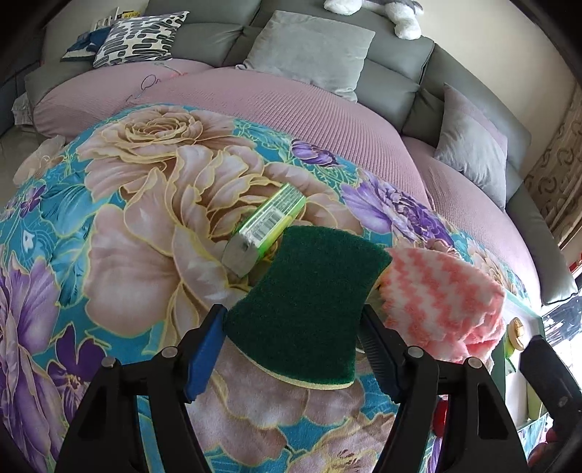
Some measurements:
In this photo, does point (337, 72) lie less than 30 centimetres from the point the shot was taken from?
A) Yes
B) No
B) No
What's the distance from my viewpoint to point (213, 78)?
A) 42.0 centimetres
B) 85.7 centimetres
A) 42.0 centimetres
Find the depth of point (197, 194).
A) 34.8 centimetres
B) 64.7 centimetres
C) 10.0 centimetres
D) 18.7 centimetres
D) 18.7 centimetres
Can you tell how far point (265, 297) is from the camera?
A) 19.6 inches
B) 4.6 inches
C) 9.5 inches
B) 4.6 inches
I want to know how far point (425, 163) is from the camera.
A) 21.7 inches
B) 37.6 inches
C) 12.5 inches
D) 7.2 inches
A) 21.7 inches
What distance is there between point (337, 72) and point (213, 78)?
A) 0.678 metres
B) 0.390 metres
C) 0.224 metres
B) 0.390 metres
